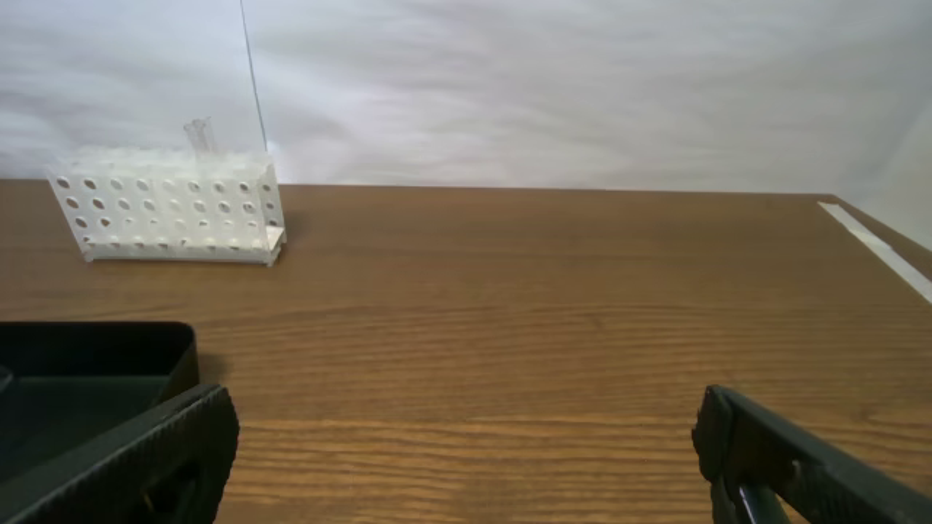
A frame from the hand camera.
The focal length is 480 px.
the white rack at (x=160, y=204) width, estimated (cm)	10.1
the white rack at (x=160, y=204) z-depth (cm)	42.7
